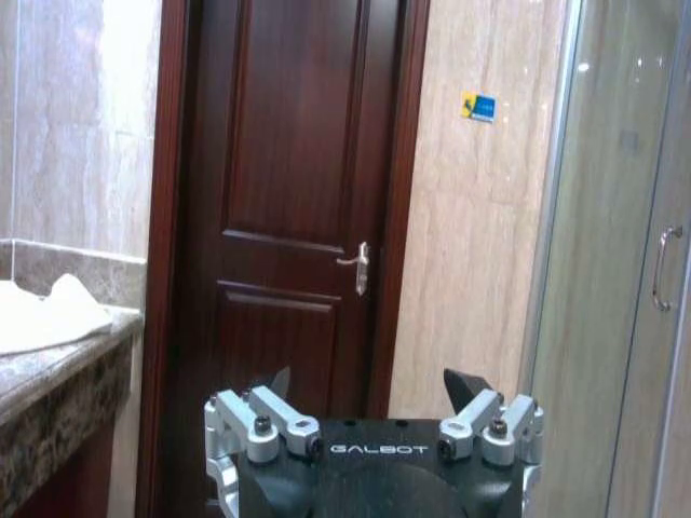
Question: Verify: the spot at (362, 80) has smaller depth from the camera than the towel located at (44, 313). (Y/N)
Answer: N

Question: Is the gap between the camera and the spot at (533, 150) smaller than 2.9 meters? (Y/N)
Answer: Y

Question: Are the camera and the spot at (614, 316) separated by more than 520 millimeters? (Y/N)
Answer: Y

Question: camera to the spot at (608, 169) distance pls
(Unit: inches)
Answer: Approx. 42.2 inches

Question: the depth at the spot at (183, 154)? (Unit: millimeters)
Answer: Approx. 1106 millimeters

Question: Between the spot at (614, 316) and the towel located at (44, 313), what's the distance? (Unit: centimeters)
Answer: Approx. 148.8 centimeters

